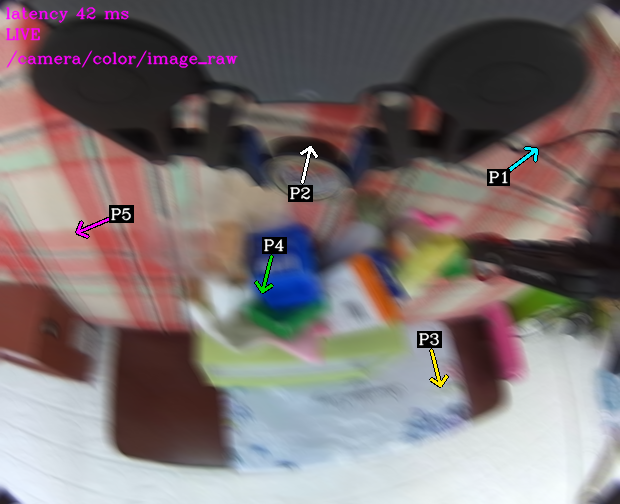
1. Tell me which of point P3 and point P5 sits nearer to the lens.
Point P5.
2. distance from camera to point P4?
0.246 meters.
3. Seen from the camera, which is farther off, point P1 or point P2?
Point P1.
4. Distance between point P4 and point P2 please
0.159 meters.
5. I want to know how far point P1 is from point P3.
0.486 meters.
